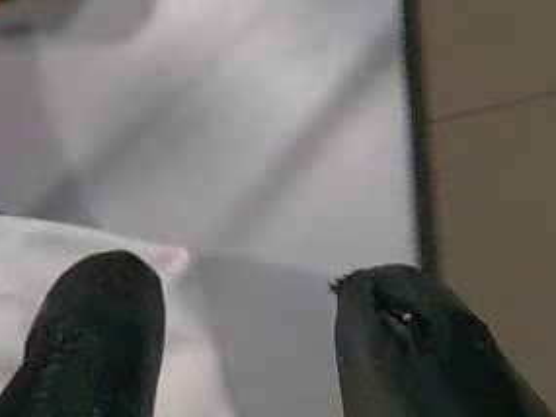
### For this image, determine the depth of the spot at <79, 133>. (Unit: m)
approximately 0.243 m

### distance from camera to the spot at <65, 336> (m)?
approximately 0.073 m

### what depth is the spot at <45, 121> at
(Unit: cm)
approximately 25.3 cm

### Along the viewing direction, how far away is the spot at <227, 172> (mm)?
approximately 208 mm

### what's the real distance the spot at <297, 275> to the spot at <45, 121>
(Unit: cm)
approximately 11.5 cm

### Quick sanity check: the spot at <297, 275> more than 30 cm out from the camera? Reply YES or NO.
NO

